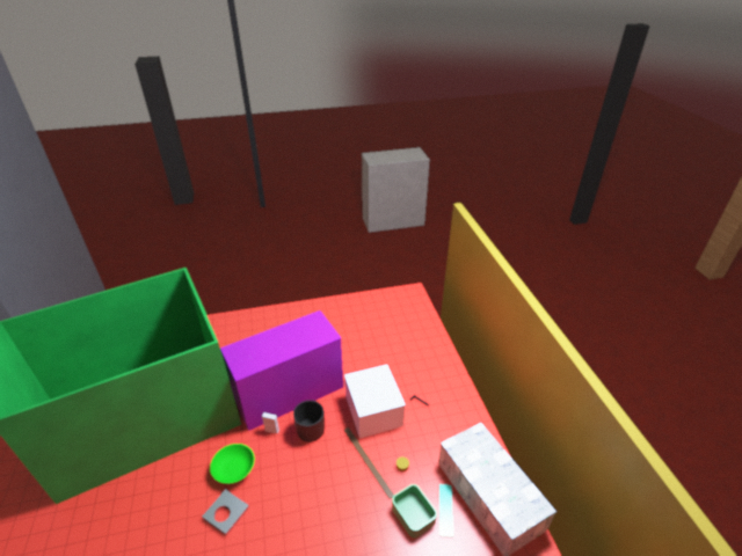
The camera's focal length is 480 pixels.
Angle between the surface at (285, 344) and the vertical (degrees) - 90°
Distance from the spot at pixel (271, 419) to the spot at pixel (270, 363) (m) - 0.129 m
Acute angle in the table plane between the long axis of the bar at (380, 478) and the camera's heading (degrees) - 32°
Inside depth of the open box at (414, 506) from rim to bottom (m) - 0.027 m
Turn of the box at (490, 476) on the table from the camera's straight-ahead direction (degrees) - 28°
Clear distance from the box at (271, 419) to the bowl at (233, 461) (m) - 0.057 m
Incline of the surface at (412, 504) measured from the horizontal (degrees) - 0°
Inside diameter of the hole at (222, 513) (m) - 0.030 m
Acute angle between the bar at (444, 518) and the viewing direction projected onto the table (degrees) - 5°
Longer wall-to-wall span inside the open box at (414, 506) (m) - 0.069 m
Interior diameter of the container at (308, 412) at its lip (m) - 0.060 m
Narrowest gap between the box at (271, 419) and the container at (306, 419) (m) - 0.036 m
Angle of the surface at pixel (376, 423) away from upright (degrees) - 0°
